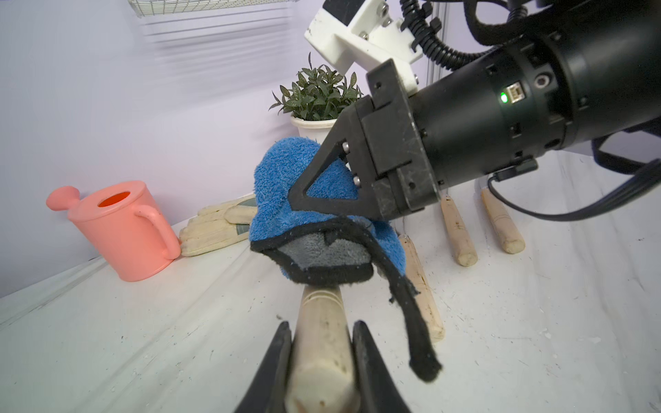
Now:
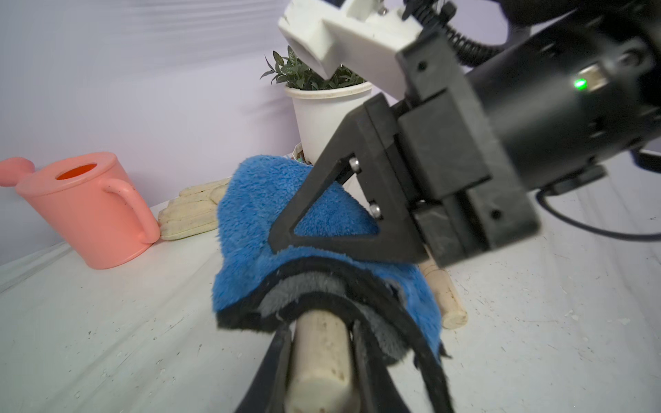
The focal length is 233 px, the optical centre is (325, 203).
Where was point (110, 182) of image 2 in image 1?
[141, 208]
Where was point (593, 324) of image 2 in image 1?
[564, 342]
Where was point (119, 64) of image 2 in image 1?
[149, 103]
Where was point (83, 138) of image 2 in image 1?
[118, 167]
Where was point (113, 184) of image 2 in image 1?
[143, 209]
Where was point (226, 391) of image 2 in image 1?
[232, 391]
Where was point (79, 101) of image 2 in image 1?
[116, 137]
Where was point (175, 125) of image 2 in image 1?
[194, 152]
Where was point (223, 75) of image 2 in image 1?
[237, 106]
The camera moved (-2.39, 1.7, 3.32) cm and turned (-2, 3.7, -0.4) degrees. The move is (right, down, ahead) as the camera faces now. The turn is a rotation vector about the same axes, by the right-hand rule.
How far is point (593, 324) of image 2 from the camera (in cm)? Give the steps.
In image 1: (564, 342)
Lens distortion: small, but non-square pixels can throw off triangulation
Depth by eye ≈ 19.9 cm
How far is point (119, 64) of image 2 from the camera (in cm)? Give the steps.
In image 1: (149, 103)
Lens distortion: small, but non-square pixels can throw off triangulation
Depth by eye ≈ 35.3 cm
